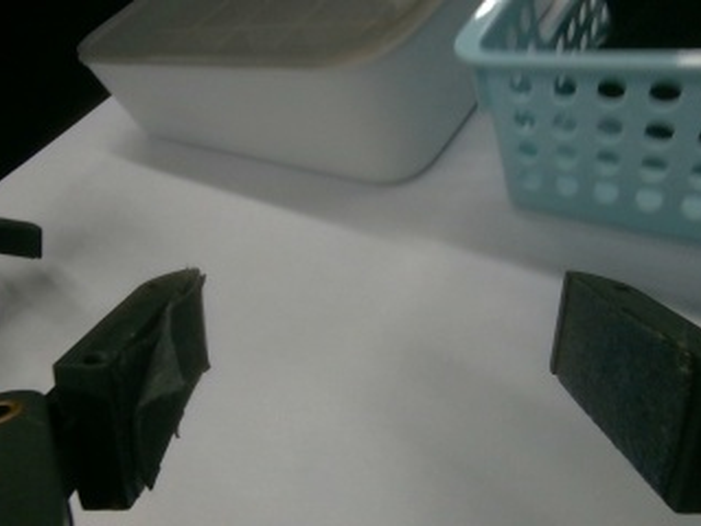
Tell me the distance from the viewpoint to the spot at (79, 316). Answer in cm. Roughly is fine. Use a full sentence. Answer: Along the camera's viewing axis, the spot at (79, 316) is 29 centimetres out.
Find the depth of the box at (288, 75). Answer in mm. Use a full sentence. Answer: The camera sees the box at (288, 75) at a depth of 227 millimetres.
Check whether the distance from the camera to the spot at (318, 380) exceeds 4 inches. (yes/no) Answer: yes
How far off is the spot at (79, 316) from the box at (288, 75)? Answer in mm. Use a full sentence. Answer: The actual distance between the box at (288, 75) and the spot at (79, 316) is close to 195 millimetres.
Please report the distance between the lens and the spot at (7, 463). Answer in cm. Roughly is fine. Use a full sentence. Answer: Measured from the camera, the spot at (7, 463) is 5 centimetres away.
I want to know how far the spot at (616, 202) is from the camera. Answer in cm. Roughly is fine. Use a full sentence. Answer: In this image, the depth of the spot at (616, 202) is roughly 19 centimetres.
